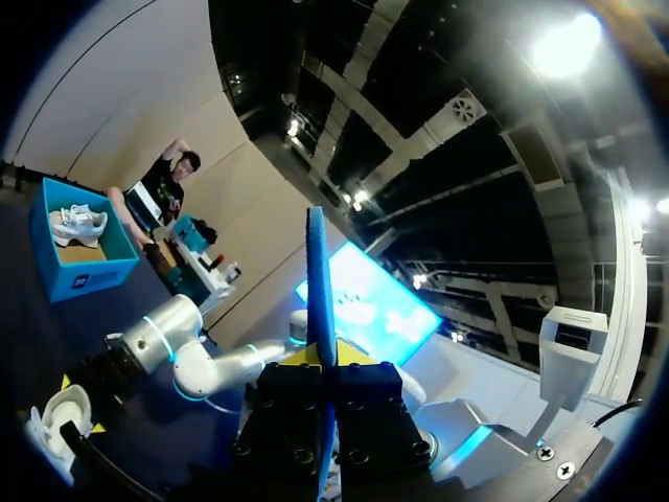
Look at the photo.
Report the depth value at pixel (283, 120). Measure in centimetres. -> 583.0 cm.
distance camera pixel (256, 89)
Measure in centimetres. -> 459.1 cm.
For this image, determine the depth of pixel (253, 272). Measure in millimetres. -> 2125 mm.
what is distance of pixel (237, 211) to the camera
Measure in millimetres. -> 2249 mm.
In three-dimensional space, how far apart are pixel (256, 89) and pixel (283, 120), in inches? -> 56.7 in.
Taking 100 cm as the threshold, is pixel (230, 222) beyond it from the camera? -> Yes.
